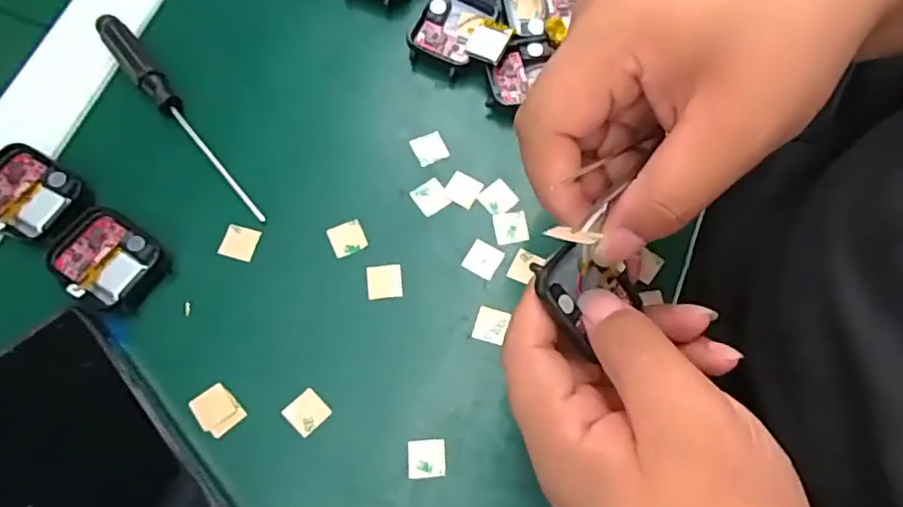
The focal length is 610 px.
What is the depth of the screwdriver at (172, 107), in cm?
29.0
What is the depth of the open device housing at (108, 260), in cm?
26.9
